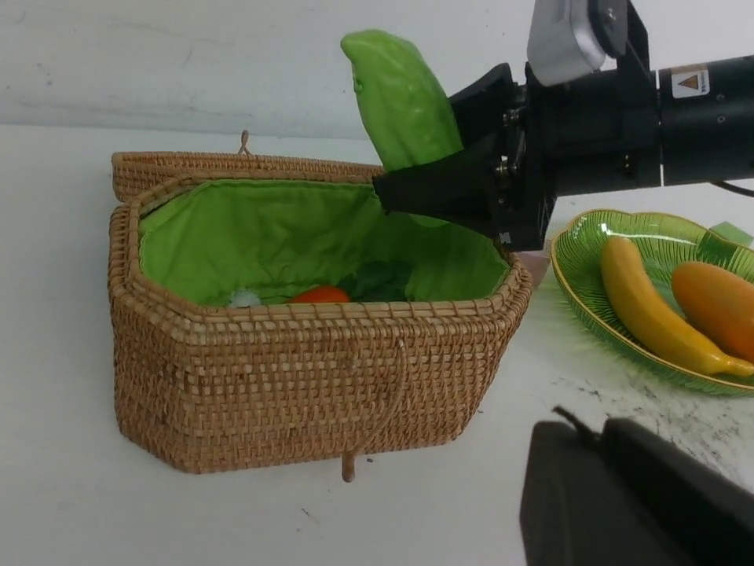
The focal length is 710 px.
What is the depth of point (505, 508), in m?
0.478
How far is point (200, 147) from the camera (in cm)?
77.7
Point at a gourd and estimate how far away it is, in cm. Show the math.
Pixel: (406, 102)
Endpoints: (359, 108), (438, 82)
Size in the image = sqrt((438 - 359)^2 + (108 - 82)^2) = 83 px
True size ≈ 4.5 cm
Distance from the camera = focal length * true size / size in the image = 710 * 4.5 / 83 = 38.5 cm
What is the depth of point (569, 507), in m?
0.093
